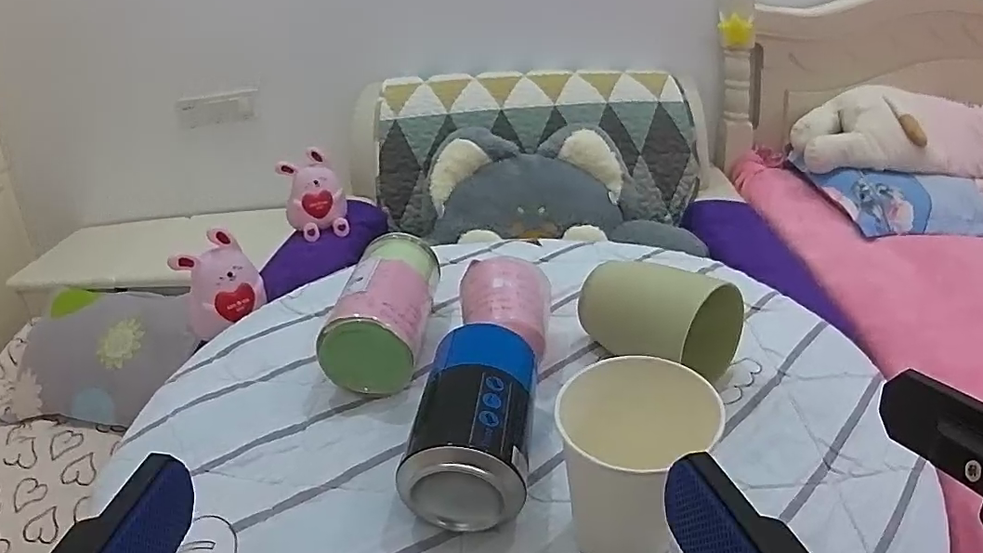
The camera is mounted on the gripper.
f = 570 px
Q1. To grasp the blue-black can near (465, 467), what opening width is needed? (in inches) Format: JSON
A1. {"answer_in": 2.4}

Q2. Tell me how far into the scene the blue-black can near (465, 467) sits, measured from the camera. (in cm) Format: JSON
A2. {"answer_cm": 25.4}

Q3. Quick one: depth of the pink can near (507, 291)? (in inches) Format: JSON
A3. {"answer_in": 15.3}

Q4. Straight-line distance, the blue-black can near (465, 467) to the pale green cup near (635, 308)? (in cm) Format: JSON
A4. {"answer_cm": 17.0}

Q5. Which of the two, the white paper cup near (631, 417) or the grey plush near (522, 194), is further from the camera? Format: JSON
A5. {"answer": "grey plush"}

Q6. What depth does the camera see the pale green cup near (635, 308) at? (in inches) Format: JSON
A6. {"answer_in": 13.9}

